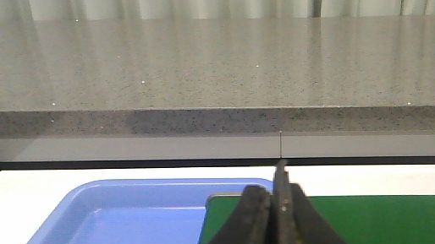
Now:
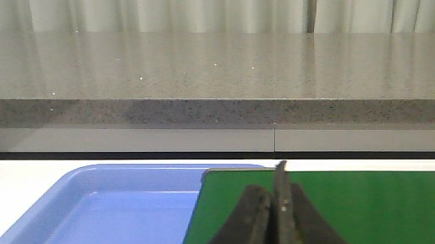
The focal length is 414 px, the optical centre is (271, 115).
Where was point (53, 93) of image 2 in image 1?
[53, 103]
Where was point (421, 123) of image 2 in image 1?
[432, 129]
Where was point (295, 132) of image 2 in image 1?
[302, 139]
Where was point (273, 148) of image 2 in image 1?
[280, 154]
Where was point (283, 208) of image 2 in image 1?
on the gripper
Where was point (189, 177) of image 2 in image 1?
[196, 193]
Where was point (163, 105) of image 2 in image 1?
[166, 115]
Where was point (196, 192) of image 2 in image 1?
[203, 209]
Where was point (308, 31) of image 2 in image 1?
[314, 15]
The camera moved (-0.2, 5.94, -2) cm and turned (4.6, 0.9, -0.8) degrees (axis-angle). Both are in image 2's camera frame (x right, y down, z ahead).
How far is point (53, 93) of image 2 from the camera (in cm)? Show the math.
In image 1: (53, 103)
Lens distortion: small
With the camera's turn undone = (53, 103) rotated by (-4.6, -0.9, 0.8) degrees = (44, 133)
Disparity in y = 133 − 93 = 40 px
Pixels from centre = 133 − 115 = 18 px
Depth = (focal length × move down − pixels from centre × move ahead) ÷ disparity = (414 × 5.94 − 18 × (-2)) ÷ 40 = (2459.16 − (-36)) ÷ 40 = 2495.16 ÷ 40 = 62.4 cm
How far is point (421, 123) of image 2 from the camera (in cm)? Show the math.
In image 1: (432, 129)
Lens distortion: small
With the camera's turn undone = (432, 129) rotated by (-4.6, -0.9, 0.8) degrees = (425, 164)
Disparity in y = 164 − 123 = 41 px
Pixels from centre = 164 − 115 = 49 px
Depth = (focal length × move down − pixels from centre × move ahead) ÷ disparity = (414 × 5.94 − 49 × (-2)) ÷ 41 = (2459.16 − (-98)) ÷ 41 = 2557.16 ÷ 41 = 62.4 cm
